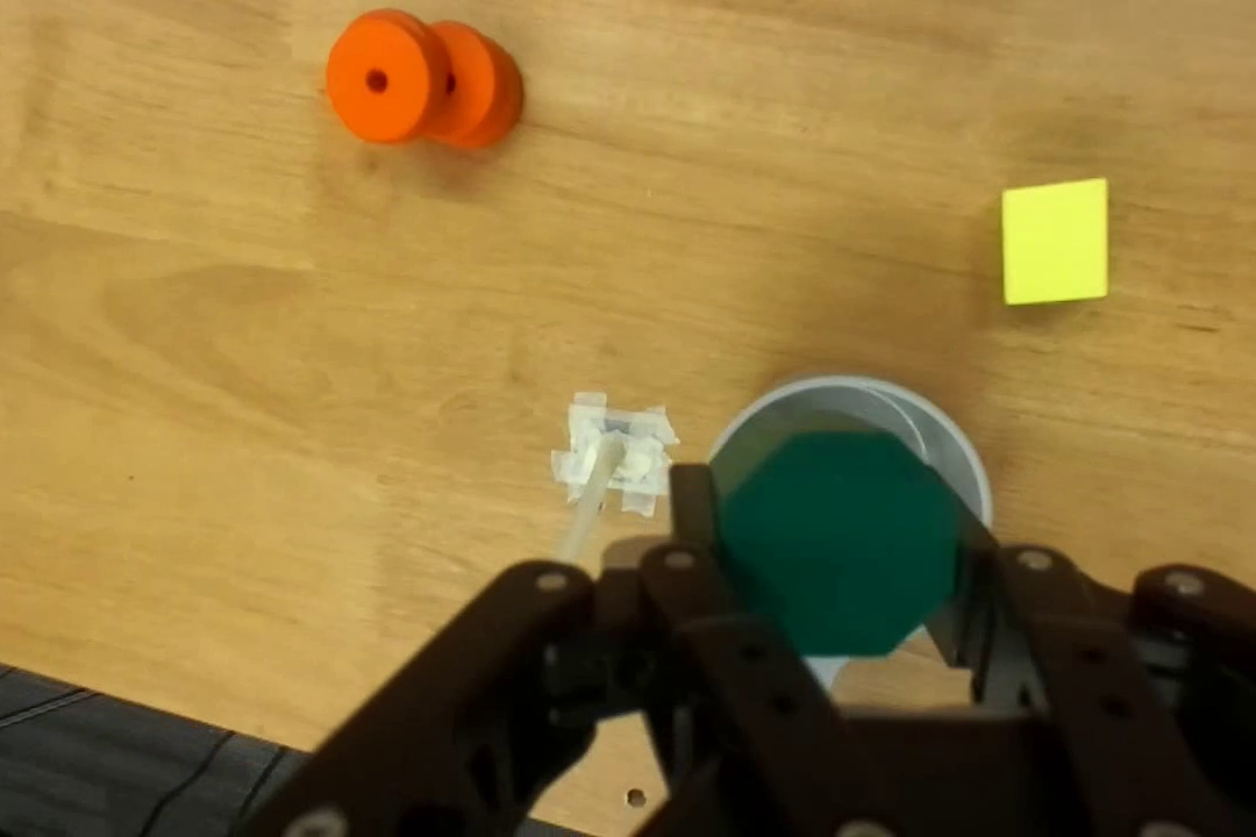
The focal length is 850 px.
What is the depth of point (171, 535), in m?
0.37
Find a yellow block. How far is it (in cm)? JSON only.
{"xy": [1055, 216], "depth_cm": 24.7}
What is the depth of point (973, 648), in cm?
13.3
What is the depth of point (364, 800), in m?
0.08
